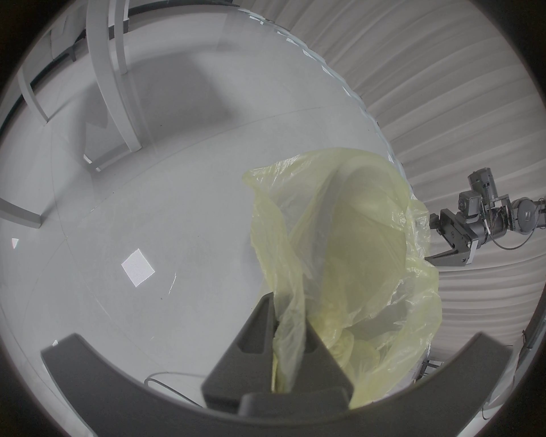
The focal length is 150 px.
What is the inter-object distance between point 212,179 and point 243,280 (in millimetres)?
219

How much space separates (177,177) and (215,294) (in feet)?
0.796

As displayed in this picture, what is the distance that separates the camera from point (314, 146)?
1.474ft

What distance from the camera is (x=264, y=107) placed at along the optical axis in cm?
39.1

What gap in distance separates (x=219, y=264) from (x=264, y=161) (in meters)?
0.263

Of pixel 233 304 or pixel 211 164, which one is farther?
pixel 211 164

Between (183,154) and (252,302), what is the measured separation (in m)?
0.348

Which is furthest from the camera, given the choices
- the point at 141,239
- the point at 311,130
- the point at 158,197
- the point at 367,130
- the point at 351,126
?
the point at 367,130

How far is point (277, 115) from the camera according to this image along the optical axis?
0.407 metres

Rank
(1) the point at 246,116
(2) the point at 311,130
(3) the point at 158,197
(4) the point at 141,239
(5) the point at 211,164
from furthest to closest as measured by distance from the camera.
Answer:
(2) the point at 311,130 → (1) the point at 246,116 → (5) the point at 211,164 → (3) the point at 158,197 → (4) the point at 141,239

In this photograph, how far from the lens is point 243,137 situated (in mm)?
341

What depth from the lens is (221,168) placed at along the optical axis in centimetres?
30.5

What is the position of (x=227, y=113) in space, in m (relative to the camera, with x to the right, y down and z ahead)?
(-0.119, -0.285, 0.334)

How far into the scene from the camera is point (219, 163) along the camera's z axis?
304 millimetres

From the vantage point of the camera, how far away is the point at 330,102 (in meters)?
0.583

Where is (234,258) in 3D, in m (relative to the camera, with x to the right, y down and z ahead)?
(-0.076, 0.079, 0.286)

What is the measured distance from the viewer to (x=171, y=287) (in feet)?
0.733

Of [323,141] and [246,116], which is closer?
[246,116]

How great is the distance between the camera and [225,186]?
11.90 inches

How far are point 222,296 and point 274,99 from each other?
0.591m

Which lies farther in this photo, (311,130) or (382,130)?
(382,130)

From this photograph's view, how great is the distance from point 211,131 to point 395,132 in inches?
45.01

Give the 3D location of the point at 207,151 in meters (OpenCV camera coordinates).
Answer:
(-0.144, -0.151, 0.296)
